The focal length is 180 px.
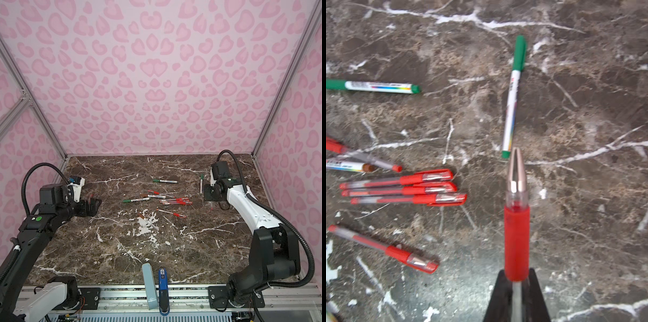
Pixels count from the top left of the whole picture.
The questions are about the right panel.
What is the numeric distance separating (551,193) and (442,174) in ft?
0.435

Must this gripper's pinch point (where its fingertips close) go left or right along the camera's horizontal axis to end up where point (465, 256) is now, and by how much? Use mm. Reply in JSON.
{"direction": "left", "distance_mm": 37}

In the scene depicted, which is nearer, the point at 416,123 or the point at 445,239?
the point at 445,239

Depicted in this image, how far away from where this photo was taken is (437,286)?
228 millimetres

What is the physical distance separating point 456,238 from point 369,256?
0.115 meters

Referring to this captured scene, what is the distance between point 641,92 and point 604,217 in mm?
145

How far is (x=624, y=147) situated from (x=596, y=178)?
0.153 ft

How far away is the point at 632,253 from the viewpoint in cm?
17.7

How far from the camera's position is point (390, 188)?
0.248 metres

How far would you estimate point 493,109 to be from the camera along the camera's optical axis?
23.0 cm

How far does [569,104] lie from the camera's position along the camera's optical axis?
0.207 m

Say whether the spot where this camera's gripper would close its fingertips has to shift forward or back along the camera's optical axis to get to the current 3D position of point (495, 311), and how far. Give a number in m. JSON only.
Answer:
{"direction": "back", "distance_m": 0.029}

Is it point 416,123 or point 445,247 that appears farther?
point 416,123

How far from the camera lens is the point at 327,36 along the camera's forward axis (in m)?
0.300

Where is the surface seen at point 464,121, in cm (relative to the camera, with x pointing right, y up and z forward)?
(-2.7, 4.7, 23.8)

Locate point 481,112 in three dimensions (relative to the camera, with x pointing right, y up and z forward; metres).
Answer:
(-0.005, 0.058, 0.233)

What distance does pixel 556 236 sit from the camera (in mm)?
199

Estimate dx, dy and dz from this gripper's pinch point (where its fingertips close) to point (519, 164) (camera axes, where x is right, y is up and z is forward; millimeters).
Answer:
(2, 49, -11)

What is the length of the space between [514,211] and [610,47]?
23.9 centimetres

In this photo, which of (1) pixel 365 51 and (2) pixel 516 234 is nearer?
(2) pixel 516 234

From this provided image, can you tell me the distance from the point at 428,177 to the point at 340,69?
0.664 ft

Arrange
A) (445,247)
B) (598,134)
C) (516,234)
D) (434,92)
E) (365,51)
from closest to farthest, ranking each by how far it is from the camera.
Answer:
(516,234) → (598,134) → (445,247) → (434,92) → (365,51)

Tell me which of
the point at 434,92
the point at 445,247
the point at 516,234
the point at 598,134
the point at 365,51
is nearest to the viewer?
the point at 516,234

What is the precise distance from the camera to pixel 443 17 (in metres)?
0.258

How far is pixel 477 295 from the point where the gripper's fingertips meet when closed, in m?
0.158

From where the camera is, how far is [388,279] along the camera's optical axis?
245 mm

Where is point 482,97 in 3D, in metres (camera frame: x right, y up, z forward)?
(-0.004, 0.076, 0.235)
